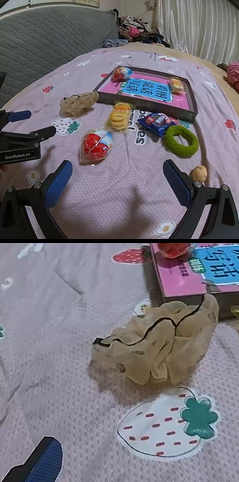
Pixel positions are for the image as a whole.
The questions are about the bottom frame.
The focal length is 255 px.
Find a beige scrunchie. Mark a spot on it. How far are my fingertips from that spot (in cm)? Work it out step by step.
Where the fingertips would meet: pixel (153, 437), depth ~ 13.1 cm
Beige scrunchie: pixel (162, 346), depth ~ 18.5 cm
Forward = object depth - fingertip depth = 18.5 - 13.1 = 5.4 cm
Right of the fingertips ~ 0.6 cm
Down from the fingertips ~ -5.3 cm
Straight-line distance = sqrt(forward**2 + right**2 + down**2) = sqrt(5.4**2 + 0.6**2 + (-5.3)**2) = 7.6 cm
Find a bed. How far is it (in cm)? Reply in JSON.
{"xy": [35, 294], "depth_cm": 32.4}
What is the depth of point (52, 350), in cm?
24.6
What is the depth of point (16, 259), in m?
0.42
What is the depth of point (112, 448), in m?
0.17
